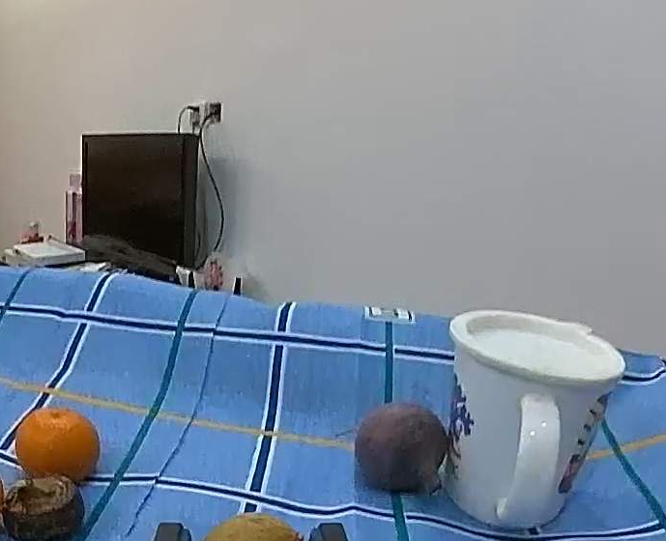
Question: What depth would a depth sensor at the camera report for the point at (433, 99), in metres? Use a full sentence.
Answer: Along the camera's viewing axis, the point at (433, 99) is 1.38 m out.

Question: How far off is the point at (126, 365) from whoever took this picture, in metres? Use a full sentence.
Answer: In camera coordinates, the point at (126, 365) has a depth of 0.40 m.

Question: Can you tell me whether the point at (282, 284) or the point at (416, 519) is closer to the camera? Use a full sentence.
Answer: Out of the point at (282, 284) and the point at (416, 519), closest to the camera is the point at (416, 519).

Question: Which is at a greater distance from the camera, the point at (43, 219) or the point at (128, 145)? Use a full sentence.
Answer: Of the point at (43, 219) and the point at (128, 145), the more remote from the camera is the point at (43, 219).

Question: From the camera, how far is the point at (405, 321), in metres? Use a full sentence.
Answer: The picture puts the point at (405, 321) at a depth of 0.44 m.

